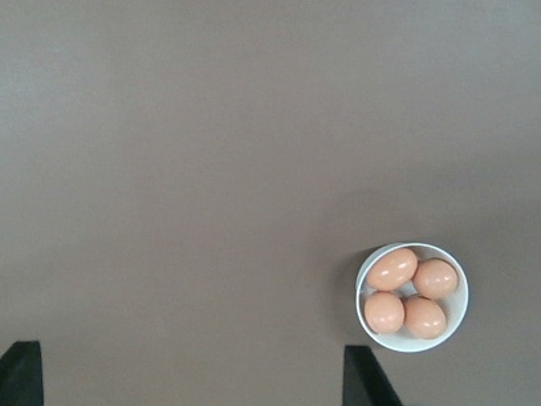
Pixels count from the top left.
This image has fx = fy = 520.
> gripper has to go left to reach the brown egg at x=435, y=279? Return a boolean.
false
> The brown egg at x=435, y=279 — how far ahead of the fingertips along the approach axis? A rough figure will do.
0.36 m
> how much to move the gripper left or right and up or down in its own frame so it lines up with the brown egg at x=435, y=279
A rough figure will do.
right 0.23 m; down 0.10 m
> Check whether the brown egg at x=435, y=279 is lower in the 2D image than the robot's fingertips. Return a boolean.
false
